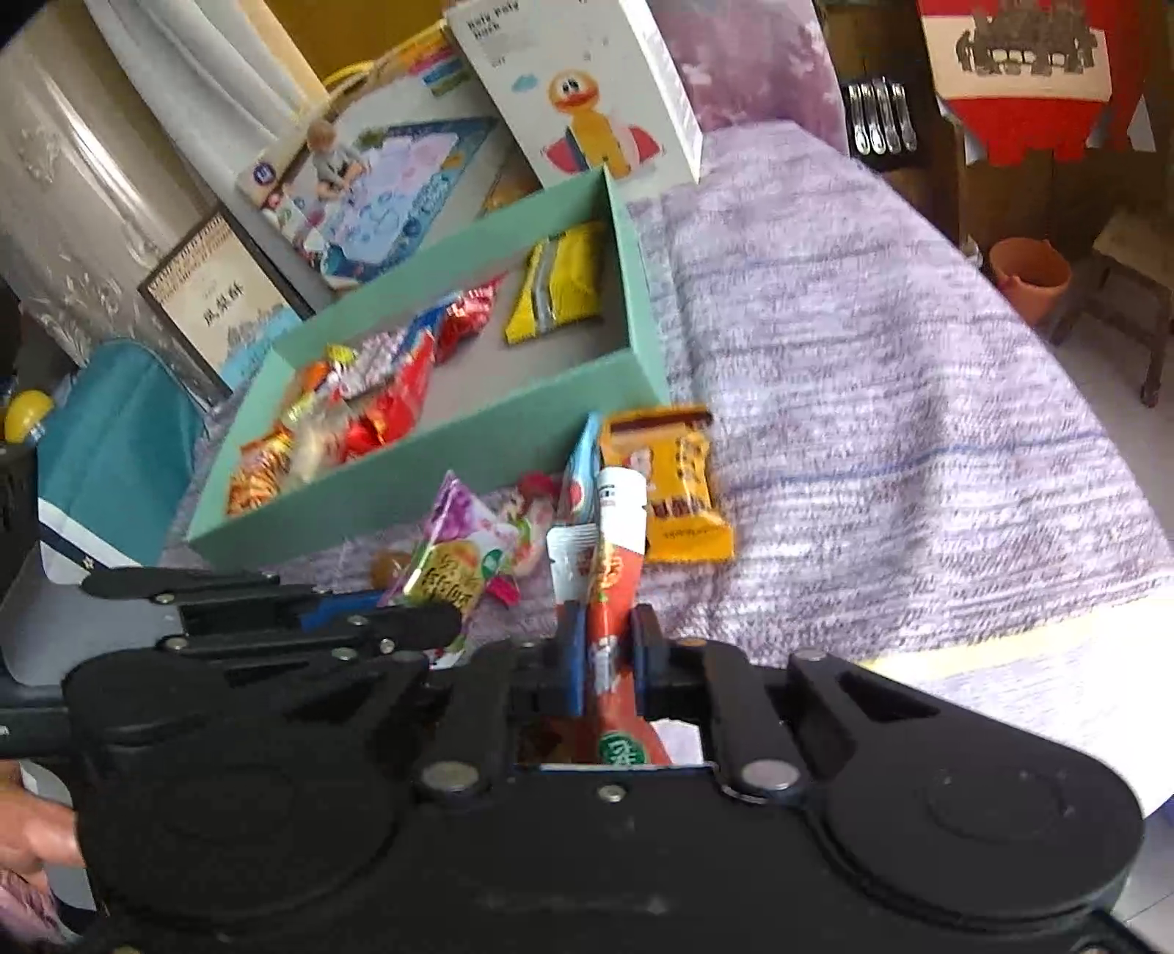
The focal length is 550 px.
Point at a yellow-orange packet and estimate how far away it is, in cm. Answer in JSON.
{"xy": [674, 484], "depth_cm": 22.1}
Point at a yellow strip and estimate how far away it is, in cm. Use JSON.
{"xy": [1028, 646], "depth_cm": 15.1}
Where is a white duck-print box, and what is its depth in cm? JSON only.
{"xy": [587, 95], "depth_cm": 36.5}
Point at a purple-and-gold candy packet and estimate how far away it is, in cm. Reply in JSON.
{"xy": [456, 565], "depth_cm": 21.3}
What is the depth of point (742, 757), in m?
0.058
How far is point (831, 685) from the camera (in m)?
0.075
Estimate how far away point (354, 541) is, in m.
0.331
